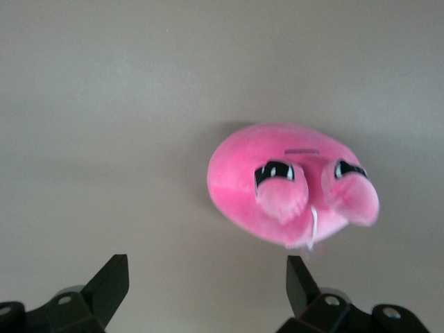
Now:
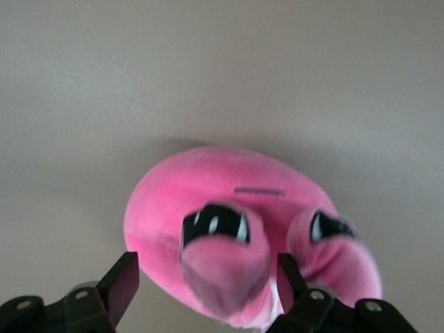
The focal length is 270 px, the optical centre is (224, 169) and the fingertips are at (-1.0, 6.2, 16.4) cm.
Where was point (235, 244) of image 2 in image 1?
[286, 181]
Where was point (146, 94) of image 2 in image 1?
[210, 88]
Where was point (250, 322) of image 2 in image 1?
[299, 238]
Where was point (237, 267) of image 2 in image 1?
[288, 193]
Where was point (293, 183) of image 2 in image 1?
[325, 145]
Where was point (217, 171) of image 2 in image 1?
[272, 139]
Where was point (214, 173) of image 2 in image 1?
[270, 141]
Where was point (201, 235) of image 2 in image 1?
[266, 178]
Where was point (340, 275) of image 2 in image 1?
[352, 195]
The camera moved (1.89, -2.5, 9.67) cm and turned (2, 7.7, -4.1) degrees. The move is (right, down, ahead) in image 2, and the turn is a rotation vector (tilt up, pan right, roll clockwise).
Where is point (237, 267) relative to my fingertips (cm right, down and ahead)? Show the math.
In image 1: (288, 193)
Lens distortion: small
With the camera's turn undone = (288, 193) rotated by (-2, -7.7, 4.1) degrees = (249, 205)
Parallax in y = 205 - 267 = -62 px
Pixels from centre = 205 - 169 = 36 px
Depth = (focal length * move down - pixels from centre * move ahead) / parallax = (270 * (-2.5) - 36 * 9.67) / (-62) = (-675 - 348.12) / (-62) = -1023.12 / (-62) = 16.5 cm
Right of the camera = (x - centre x) * depth / focal length = (237 - 224) * 16.5 / 270 = 0.8 cm
Down from the camera = (y - centre y) * depth / focal length = (267 - 169) * 16.5 / 270 = 6.0 cm
Offset = (right, down, depth) - fingertips = (0.8, 6.0, 16.5) - (-1.0, 6.2, 16.4) = (1.8, -0.2, 0.1) cm
Is that point where the fingertips would close? yes
